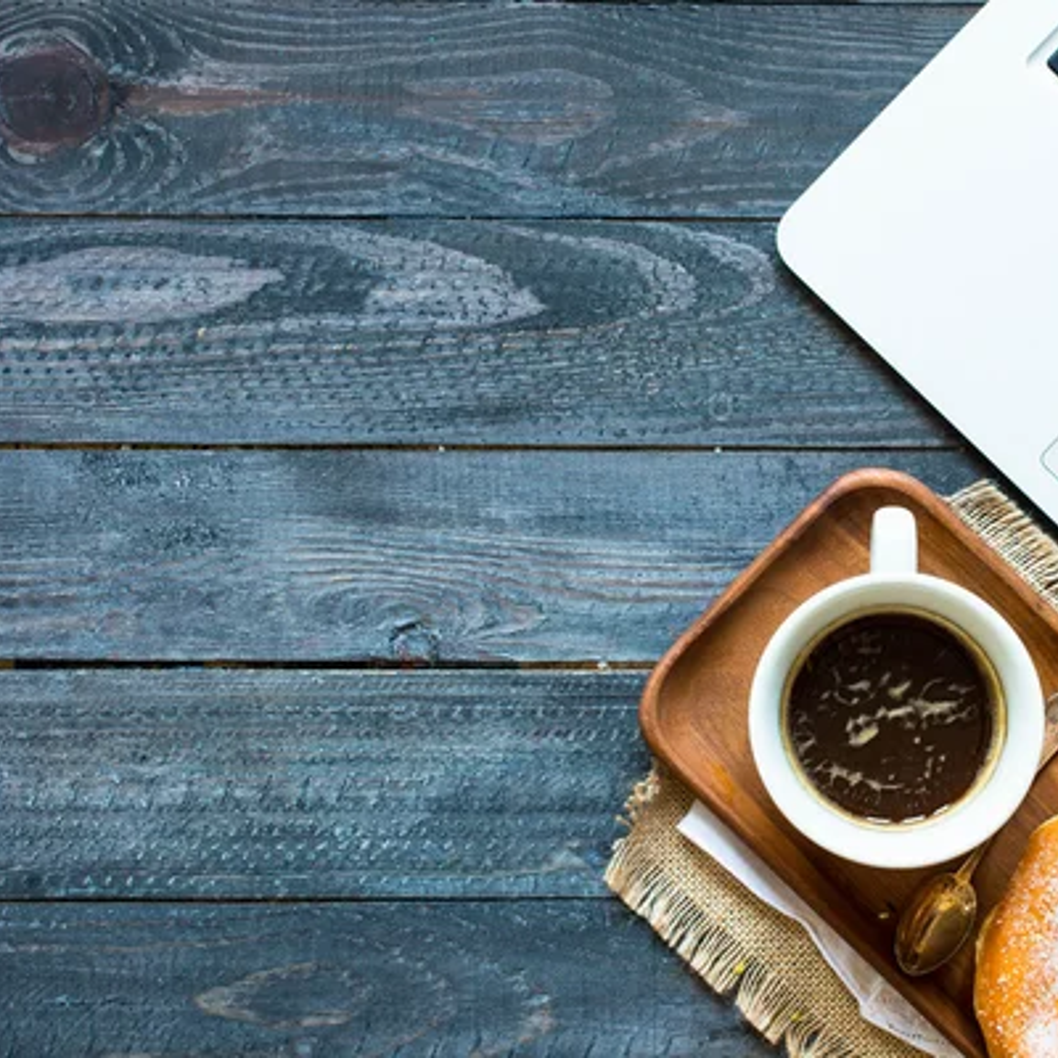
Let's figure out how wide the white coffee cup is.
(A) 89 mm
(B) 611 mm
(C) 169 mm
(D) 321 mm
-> A
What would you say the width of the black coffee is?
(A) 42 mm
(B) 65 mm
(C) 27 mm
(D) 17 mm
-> B
